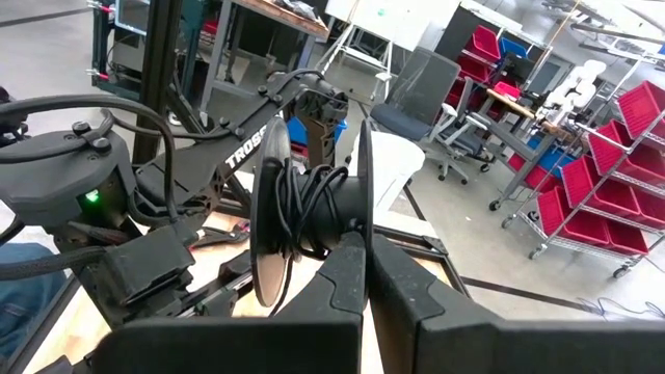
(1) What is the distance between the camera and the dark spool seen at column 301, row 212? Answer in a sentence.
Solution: The estimated depth of the dark spool seen at column 301, row 212 from the camera is 125 mm.
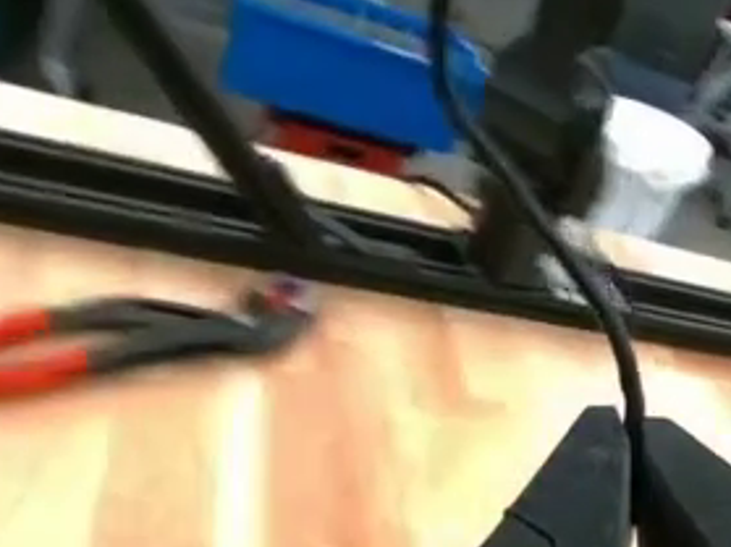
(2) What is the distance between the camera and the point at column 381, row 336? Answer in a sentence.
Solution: The estimated depth of the point at column 381, row 336 from the camera is 494 mm.
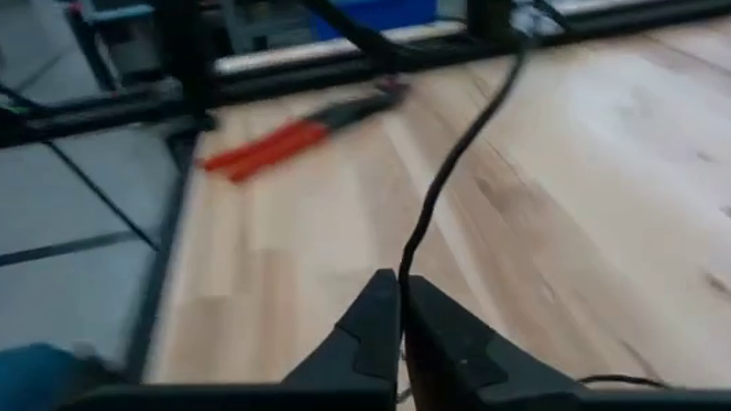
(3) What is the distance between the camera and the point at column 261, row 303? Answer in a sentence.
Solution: The estimated depth of the point at column 261, row 303 from the camera is 265 mm.
